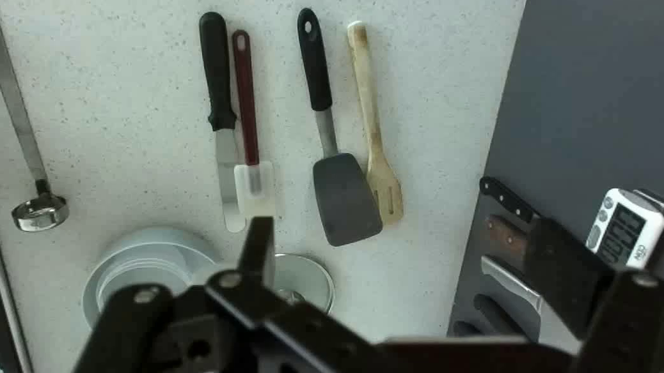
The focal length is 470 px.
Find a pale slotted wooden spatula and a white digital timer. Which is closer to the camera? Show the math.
Pale slotted wooden spatula: pixel (367, 94), depth ≈ 57.7 cm
White digital timer: pixel (625, 229), depth ≈ 44.4 cm
Depths: 44.4 < 57.7
Answer: white digital timer
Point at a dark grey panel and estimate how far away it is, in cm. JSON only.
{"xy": [613, 82], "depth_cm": 47.2}
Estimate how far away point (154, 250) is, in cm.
55.9
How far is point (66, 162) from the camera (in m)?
0.547
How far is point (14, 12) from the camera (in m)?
0.469
